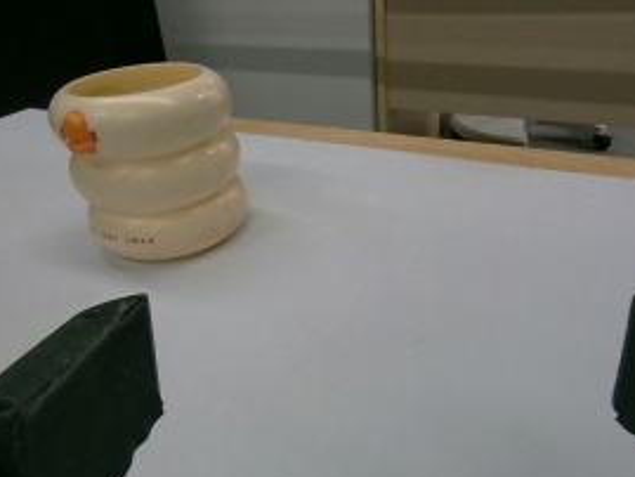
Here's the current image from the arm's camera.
If the wrist turned the camera toward the cup at <140, 114>, would it be turning right or left? -> left
After the wrist spins the camera 360 degrees about its viewing axis, where does the cup at <140, 114> appear, right or left? -> left
